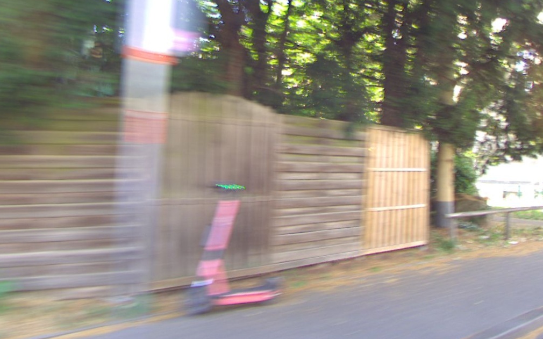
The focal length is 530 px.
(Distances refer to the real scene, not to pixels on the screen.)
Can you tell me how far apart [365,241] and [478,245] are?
3177 mm

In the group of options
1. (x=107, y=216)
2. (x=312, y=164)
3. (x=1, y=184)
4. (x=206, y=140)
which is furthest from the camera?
(x=312, y=164)

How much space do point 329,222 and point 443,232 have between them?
14.0 feet

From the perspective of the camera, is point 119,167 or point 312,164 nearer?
point 119,167

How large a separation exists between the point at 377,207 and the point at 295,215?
1728 millimetres

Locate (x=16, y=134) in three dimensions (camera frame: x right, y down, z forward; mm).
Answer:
(-2250, -299, 4524)

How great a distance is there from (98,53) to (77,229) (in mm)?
1563

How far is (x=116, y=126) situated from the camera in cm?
491

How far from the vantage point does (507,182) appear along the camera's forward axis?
32806mm

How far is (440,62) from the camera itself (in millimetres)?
9113

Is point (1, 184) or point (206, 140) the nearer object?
point (1, 184)

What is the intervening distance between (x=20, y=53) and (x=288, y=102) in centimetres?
381

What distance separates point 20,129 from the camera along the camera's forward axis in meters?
4.54

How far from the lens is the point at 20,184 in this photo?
14.9ft

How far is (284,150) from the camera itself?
249 inches

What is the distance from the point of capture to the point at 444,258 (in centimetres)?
851

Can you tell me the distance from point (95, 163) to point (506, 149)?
9.93 meters

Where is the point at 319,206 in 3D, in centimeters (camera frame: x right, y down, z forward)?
(60, 45, 689)

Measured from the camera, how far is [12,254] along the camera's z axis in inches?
177

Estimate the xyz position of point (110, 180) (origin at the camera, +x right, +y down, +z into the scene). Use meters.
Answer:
(-1.50, 0.09, 4.85)

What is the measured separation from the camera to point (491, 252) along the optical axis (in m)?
9.30

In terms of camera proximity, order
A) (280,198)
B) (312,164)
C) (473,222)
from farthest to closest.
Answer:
1. (473,222)
2. (312,164)
3. (280,198)
